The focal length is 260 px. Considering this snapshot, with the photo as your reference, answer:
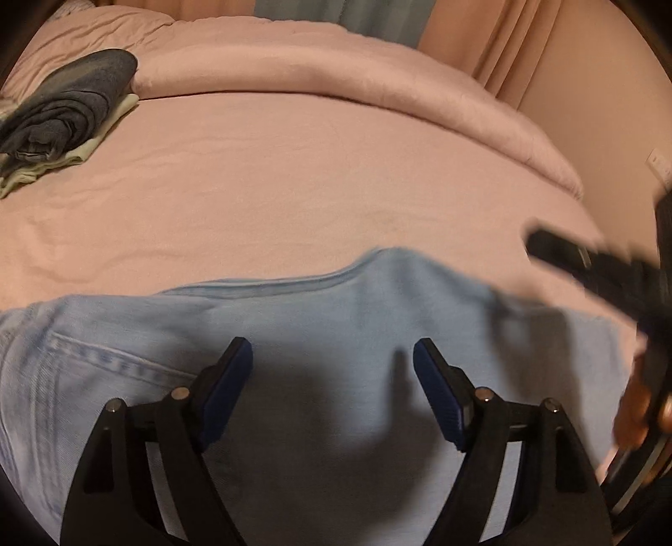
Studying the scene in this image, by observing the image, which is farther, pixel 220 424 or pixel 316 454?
pixel 316 454

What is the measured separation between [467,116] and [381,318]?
1.518ft

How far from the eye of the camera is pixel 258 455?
0.282 ft

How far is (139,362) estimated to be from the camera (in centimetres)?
8.8

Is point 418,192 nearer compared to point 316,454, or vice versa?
point 316,454

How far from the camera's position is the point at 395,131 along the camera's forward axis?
1.050 feet

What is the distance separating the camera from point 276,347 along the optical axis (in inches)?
4.52

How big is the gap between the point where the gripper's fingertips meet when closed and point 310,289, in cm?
3.1

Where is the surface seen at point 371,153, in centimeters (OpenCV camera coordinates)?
(3.7, -13.2, 25.9)

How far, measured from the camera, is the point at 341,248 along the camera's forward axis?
16.7 cm

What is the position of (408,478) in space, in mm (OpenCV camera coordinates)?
(34, 98, 92)

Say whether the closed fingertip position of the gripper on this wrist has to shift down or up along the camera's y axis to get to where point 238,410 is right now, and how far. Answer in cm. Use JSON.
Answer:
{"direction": "down", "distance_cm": 2.4}

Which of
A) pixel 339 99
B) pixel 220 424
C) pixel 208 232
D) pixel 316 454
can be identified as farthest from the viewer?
pixel 339 99

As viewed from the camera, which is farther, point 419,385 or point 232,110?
point 232,110

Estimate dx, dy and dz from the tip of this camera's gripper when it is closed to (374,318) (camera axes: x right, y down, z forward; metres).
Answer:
(0.020, -0.011, 0.005)

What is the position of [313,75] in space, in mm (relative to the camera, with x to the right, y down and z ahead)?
(-37, -306, 310)

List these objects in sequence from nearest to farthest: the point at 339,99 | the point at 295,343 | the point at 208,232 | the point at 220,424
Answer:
the point at 220,424, the point at 295,343, the point at 208,232, the point at 339,99

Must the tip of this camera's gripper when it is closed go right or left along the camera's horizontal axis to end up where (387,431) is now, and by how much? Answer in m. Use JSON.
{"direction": "right", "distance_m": 0.024}

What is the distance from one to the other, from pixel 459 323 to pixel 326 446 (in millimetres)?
110

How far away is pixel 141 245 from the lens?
13.1cm

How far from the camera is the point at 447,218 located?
0.725 ft

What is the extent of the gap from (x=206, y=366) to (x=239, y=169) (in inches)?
6.41

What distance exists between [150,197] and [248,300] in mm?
129

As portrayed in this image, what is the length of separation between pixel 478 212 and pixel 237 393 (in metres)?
0.275

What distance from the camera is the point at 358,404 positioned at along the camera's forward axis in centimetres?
11.0

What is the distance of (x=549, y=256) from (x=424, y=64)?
2.768ft

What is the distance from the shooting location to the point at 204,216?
157 millimetres
